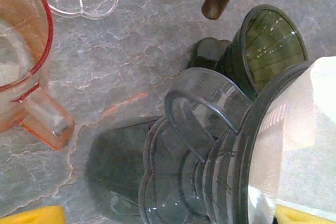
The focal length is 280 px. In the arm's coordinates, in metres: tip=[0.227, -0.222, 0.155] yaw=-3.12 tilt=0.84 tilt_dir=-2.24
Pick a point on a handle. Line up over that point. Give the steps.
Handle: pixel (49, 118)
Going straight down, the gripper lands at: (50, 188)
Gap right in the picture ≈ -0.020 m
Gap up in the picture ≈ 0.043 m
Picture right, in the arm's axes = (cos(yaw), sin(yaw)) = (cos(-3.12), sin(-3.12)) = (-1.000, -0.022)
Picture up, in the arm's axes = (-sin(yaw), cos(yaw)) = (0.022, -1.000)
Move = gap right * picture right + gap up * picture up = -0.020 * (-1.000, -0.022) + 0.043 * (0.022, -1.000) = (0.021, -0.043) m
Goal = tip + move = (0.227, -0.222) + (0.021, -0.043) = (0.248, -0.265) m
Distance to move = sqrt(0.021^2 + (-0.043)^2) = 0.048 m
Lined up to begin with (within 0.02 m)? 0.048 >= 0.02, so no
